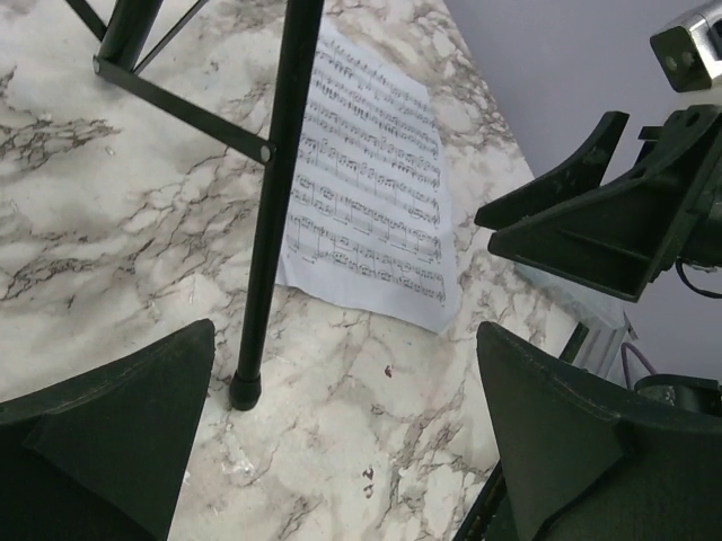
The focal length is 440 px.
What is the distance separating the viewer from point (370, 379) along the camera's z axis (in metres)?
0.345

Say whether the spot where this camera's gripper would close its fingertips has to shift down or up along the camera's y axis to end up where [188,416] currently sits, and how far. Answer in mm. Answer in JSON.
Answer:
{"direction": "down", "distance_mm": 22}

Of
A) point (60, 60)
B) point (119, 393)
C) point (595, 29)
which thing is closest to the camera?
point (119, 393)

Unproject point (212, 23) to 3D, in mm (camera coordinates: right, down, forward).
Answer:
(-122, -203, 351)

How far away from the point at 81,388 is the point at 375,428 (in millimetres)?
270

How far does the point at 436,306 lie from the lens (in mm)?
420

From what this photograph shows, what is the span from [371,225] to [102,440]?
12.98 inches

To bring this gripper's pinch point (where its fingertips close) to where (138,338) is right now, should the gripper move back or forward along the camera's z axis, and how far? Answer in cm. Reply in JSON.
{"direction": "forward", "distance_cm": 9.7}

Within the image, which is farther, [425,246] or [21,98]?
[425,246]

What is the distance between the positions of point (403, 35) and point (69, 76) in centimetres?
40.2

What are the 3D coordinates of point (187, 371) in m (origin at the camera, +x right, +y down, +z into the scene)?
(-0.051, 0.027, 0.127)

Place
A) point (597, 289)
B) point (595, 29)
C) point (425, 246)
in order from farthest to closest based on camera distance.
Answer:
1. point (595, 29)
2. point (425, 246)
3. point (597, 289)

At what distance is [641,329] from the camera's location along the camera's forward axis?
0.711m

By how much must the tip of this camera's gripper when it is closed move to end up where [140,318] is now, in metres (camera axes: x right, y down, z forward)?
(-0.121, 0.005, 0.101)

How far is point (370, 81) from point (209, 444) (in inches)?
15.08

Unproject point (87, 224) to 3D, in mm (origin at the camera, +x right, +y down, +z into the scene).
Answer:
(-156, -29, 247)

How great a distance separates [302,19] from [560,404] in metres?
0.147

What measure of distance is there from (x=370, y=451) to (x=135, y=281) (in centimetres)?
19.9

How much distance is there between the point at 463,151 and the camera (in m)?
0.553

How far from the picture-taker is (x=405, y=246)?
16.58 inches

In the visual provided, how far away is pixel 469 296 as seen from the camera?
1.531 feet

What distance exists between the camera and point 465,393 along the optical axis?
1.358 feet

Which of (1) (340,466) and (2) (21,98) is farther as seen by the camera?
(1) (340,466)

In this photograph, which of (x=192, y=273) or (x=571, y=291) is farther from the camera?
(x=571, y=291)

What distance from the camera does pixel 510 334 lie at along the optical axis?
128 mm

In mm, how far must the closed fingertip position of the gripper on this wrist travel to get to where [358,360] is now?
199

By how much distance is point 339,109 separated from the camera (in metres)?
0.421
